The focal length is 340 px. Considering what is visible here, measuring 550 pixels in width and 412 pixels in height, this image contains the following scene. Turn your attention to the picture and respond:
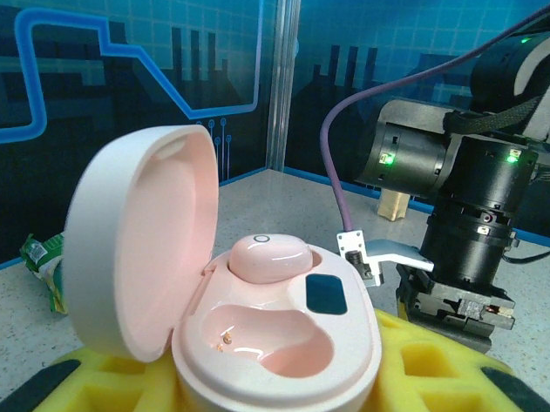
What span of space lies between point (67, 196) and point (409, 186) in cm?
46.7

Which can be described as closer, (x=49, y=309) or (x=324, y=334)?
(x=324, y=334)

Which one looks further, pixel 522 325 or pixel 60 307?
pixel 522 325

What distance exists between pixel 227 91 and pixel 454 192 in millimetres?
563

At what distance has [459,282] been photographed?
248 mm

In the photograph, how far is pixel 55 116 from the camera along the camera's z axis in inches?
17.60

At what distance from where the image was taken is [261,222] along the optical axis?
580mm

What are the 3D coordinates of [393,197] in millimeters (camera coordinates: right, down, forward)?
(213, -16, 611)

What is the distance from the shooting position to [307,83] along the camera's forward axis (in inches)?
32.10

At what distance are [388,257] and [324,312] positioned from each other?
21.3 cm

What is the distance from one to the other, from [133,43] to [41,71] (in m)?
0.144

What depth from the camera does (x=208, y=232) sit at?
0.093 m

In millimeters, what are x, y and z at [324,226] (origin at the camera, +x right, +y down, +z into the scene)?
(85, 36, 586)

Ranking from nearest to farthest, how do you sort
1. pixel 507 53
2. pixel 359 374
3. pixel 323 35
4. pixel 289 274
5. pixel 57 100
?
1. pixel 359 374
2. pixel 289 274
3. pixel 507 53
4. pixel 57 100
5. pixel 323 35

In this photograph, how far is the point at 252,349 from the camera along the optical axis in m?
0.064

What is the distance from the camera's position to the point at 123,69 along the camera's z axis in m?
0.509

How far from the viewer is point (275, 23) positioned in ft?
2.554

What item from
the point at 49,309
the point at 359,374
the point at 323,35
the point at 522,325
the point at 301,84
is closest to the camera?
the point at 359,374

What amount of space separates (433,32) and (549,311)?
1.701ft

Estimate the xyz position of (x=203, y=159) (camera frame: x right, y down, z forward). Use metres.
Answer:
(-0.019, -0.012, 0.088)

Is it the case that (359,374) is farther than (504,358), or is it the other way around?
(504,358)

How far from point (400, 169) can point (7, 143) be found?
1.488 ft

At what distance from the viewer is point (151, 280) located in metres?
0.066
